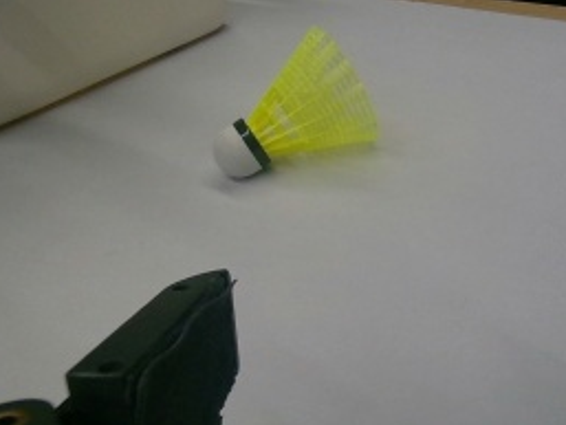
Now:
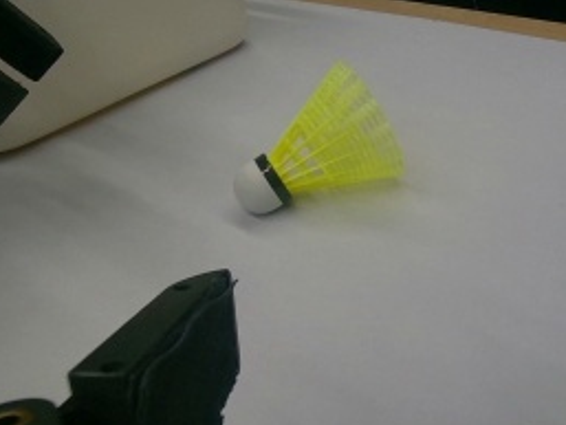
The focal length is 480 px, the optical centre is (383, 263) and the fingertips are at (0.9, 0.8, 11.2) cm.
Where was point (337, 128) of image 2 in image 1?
[312, 90]
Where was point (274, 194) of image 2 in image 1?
[253, 158]
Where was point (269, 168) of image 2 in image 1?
[248, 132]
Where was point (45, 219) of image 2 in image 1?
[31, 190]
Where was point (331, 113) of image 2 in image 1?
[306, 75]
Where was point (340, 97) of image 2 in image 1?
[314, 60]
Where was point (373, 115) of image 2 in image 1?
[346, 76]
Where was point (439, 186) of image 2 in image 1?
[414, 149]
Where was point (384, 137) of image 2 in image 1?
[357, 97]
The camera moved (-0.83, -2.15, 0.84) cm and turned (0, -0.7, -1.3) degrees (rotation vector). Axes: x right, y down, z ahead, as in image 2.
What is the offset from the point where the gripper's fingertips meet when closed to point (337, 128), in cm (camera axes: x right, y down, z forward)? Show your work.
Same point in image 1: (312, 90)
Lens distortion: small
With the camera's turn undone = (312, 90) rotated by (0, 0.7, 1.3) degrees = (322, 89)
Disparity in y = 89 - 128 = -39 px
Pixels from centre = 89 - 263 = -174 px
Depth = (focal length * move down - pixels from centre * move ahead) / disparity = (480 * (-2.15) - (-174) * 0.84) / (-39) = (-1032 - (-146.16)) / (-39) = -885.84 / (-39) = 22.7 cm
Right of the camera = (x - centre x) * depth / focal length = (337 - 383) * 22.7 / 480 = -2.2 cm
Down from the camera = (y - centre y) * depth / focal length = (128 - 263) * 22.7 / 480 = -6.4 cm
From the fingertips = (right, down, depth) - fingertips = (-2.2, -6.4, 22.7) - (0.9, 0.8, 11.2) = (-3.1, -7.2, 11.5) cm
Is that point where the fingertips would close? no
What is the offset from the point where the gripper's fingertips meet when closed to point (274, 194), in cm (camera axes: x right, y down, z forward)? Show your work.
Same point in image 1: (253, 158)
Lens distortion: small
With the camera's turn undone = (253, 158) rotated by (0, 0.7, 1.3) degrees = (262, 155)
Disparity in y = 155 - 194 = -39 px
Pixels from centre = 155 - 263 = -108 px
Depth = (focal length * move down - pixels from centre * move ahead) / disparity = (480 * (-2.15) - (-108) * 0.84) / (-39) = (-1032 - (-90.72)) / (-39) = -941.28 / (-39) = 24.1 cm
Right of the camera = (x - centre x) * depth / focal length = (274 - 383) * 24.1 / 480 = -5.5 cm
Down from the camera = (y - centre y) * depth / focal length = (194 - 263) * 24.1 / 480 = -3.5 cm
From the fingertips = (right, down, depth) - fingertips = (-5.5, -3.5, 24.1) - (0.9, 0.8, 11.2) = (-6.4, -4.3, 12.9) cm
Is that point where the fingertips would close? no
